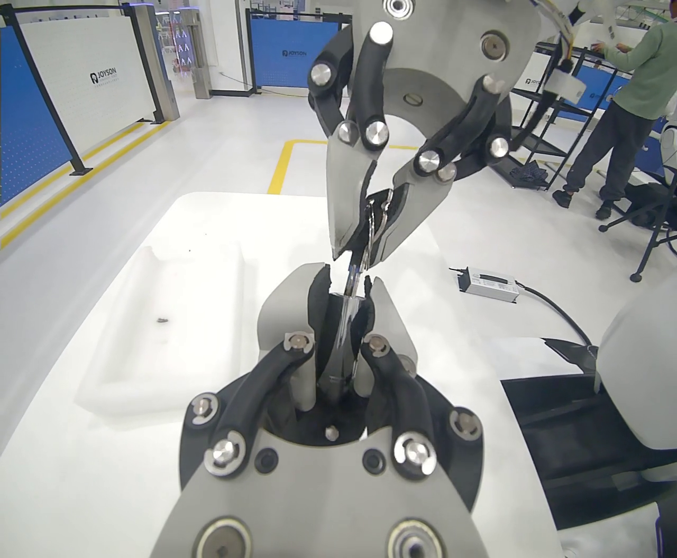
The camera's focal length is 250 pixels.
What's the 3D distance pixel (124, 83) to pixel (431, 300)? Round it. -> roughly 359 cm
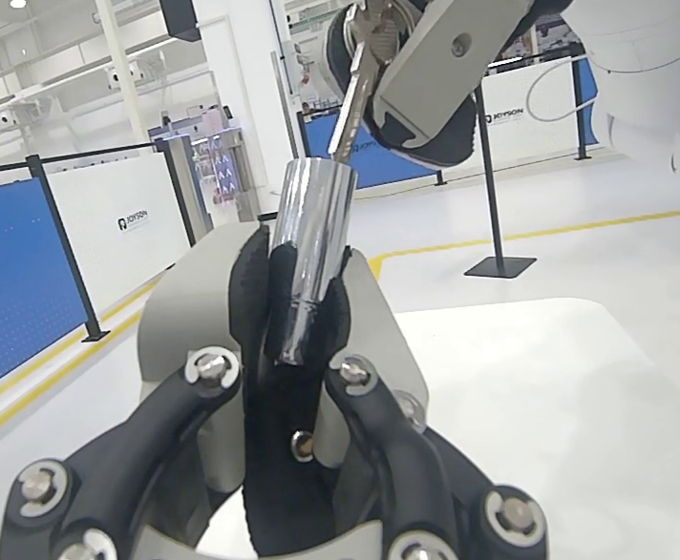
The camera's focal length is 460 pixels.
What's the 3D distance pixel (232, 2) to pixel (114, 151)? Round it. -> roughly 242 cm
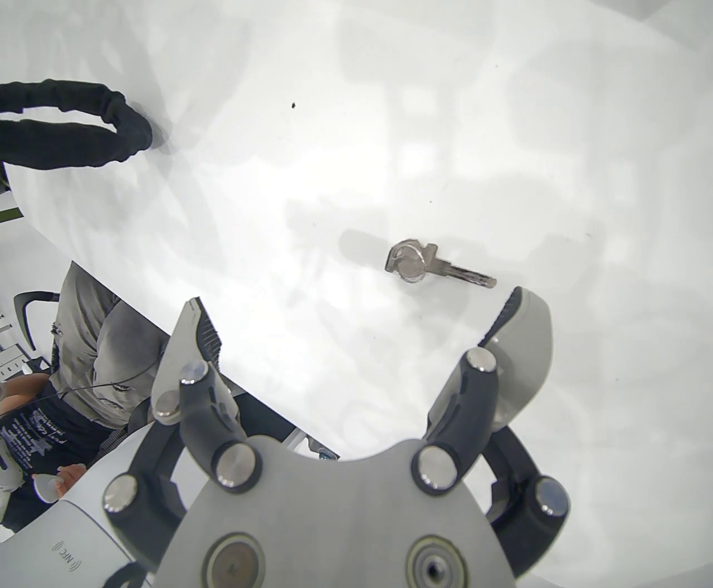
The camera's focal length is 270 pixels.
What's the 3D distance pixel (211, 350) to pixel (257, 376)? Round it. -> roughly 22 cm
